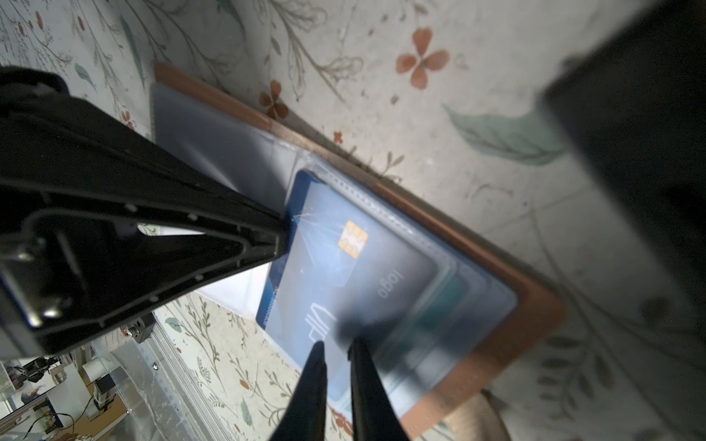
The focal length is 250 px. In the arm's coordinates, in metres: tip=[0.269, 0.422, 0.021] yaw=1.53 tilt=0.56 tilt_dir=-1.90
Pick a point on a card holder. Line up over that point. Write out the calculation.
Card holder: at (538, 305)
Spot straight below the gripper: (348, 351)
Offset right in the picture ≈ 0.054 m
Offset up in the picture ≈ 0.037 m
Picture right, in the arm's axes = (cos(yaw), sin(yaw)) = (cos(1.53), sin(1.53)) = (0.041, 0.999)
Picture up, in the arm's axes = (-sin(yaw), cos(yaw)) = (-0.999, 0.041)
Move = offset right · picture right + offset up · picture up = 0.054 · (0.041, 0.999) + 0.037 · (-0.999, 0.041) = (-0.035, 0.055) m
New position = tip + move = (0.269, 0.422) + (-0.035, 0.055) = (0.234, 0.477) m
Distance to move = √((-0.035)² + 0.055²) = 0.065 m
Lined up to begin with (within 0.02 m)? 0.065 ≥ 0.02, so no
